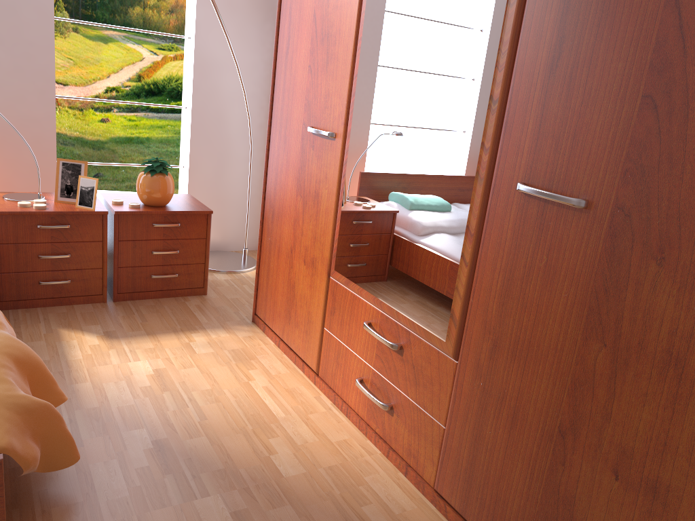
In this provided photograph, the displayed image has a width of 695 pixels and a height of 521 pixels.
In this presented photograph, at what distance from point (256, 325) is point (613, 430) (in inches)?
69.9

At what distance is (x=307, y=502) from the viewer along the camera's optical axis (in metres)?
1.60

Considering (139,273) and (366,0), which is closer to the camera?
(366,0)

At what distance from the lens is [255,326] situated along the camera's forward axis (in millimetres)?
2666

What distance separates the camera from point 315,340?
7.22 feet

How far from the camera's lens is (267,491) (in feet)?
5.33

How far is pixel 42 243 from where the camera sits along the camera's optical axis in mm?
2516

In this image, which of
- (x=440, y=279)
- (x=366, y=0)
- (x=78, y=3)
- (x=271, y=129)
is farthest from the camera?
(x=78, y=3)

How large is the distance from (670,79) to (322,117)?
1.24 m

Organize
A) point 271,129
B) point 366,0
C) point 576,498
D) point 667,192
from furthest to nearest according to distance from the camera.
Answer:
point 271,129, point 366,0, point 576,498, point 667,192

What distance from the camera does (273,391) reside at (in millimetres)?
2139

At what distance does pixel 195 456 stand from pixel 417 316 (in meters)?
0.76

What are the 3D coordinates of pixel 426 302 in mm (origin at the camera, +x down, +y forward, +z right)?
(115, 1628, 214)

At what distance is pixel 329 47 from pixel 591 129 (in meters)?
1.10

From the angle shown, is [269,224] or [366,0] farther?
[269,224]

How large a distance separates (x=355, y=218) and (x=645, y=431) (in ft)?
3.49

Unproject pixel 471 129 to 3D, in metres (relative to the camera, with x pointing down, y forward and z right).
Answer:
(-0.32, 1.45, 0.30)

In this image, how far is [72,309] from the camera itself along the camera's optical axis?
2611 mm

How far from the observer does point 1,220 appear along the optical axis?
2.41 meters

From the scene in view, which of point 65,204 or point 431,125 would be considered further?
point 65,204

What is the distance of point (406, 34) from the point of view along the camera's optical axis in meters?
1.65

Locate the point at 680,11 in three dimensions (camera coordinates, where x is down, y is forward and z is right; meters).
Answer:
(-0.42, 1.02, 0.56)

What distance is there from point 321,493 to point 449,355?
1.71 ft
